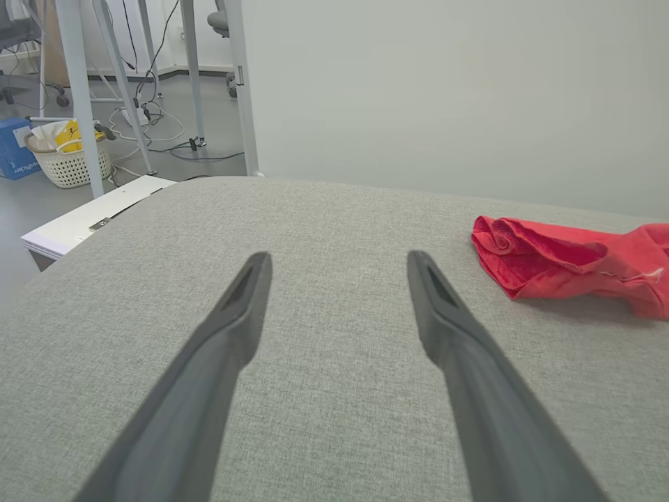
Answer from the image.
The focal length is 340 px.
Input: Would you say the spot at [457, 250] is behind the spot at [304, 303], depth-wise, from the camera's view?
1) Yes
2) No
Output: 1)
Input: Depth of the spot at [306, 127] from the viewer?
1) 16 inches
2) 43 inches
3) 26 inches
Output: 3)
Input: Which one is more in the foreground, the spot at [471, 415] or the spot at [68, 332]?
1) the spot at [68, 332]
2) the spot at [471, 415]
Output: 2)
